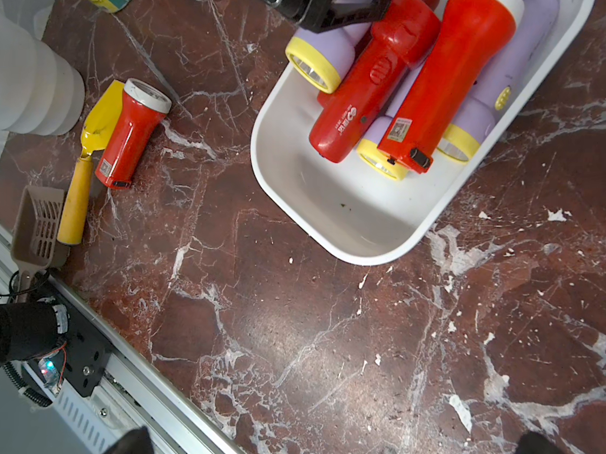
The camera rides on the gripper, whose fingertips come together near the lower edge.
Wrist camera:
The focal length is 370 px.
Question: Straight-line distance, gripper fingertips to the shallow white tub at (368,216)?
Answer: 9.6 in

Question: How far left/right must the TCP travel to sit in line with the red flashlight at (483,7)?
Answer: 3.7 in right

Question: The red flashlight at (483,7) — how far ahead of the fingertips along the approach axis?
Answer: 7.9 in

Question: How far up or down in the gripper frame must the TCP shift to be aligned with the red flashlight at (483,7)?
Answer: 4.2 in up

